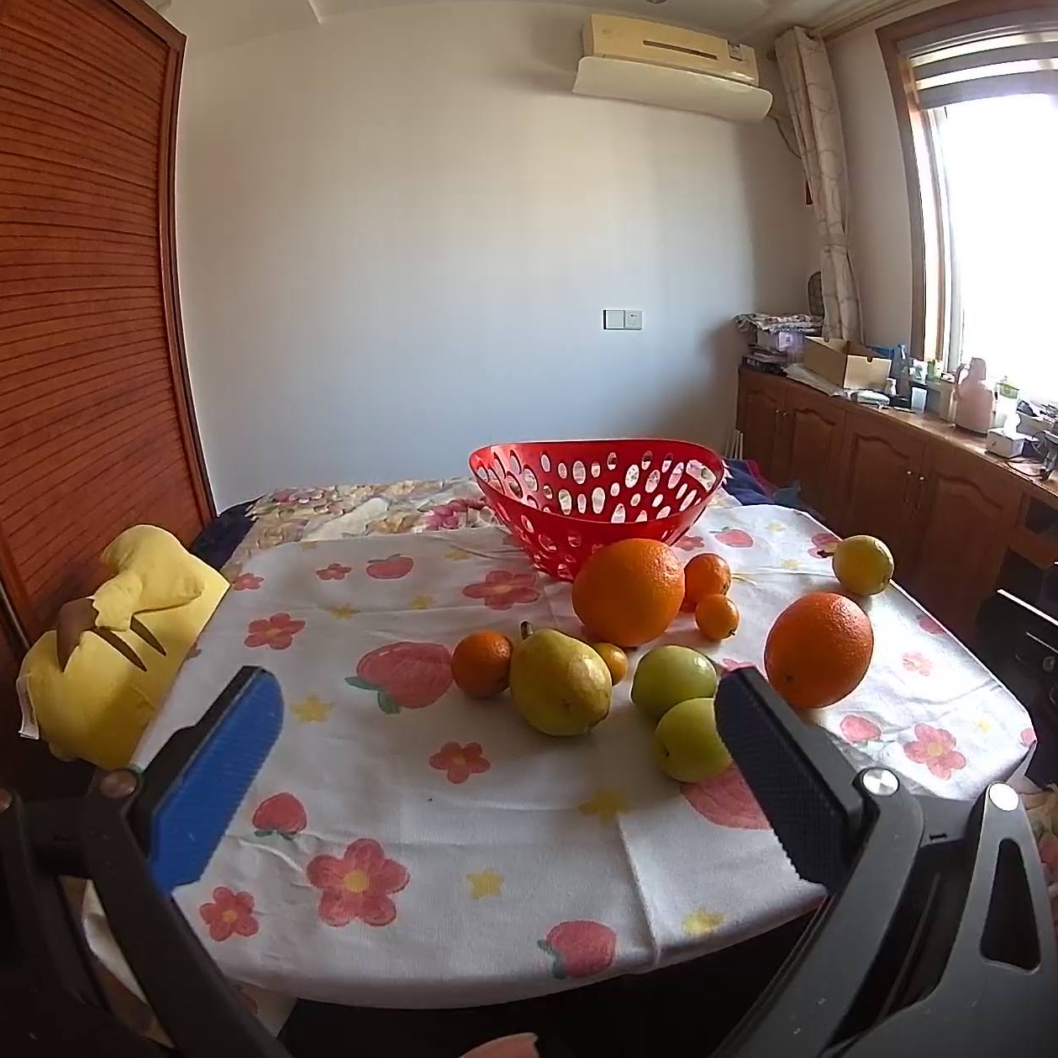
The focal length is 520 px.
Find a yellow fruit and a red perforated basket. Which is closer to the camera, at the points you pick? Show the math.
Yellow fruit: pixel (865, 565), depth ≈ 40.2 cm
Red perforated basket: pixel (594, 490), depth ≈ 59.4 cm
Comparison: 40.2 < 59.4
Answer: yellow fruit
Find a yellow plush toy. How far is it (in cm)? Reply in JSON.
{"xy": [114, 647], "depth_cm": 46.0}
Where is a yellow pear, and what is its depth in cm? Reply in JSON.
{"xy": [558, 681], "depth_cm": 28.9}
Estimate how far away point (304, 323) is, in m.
1.93
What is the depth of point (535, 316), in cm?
202.6
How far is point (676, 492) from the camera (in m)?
0.53
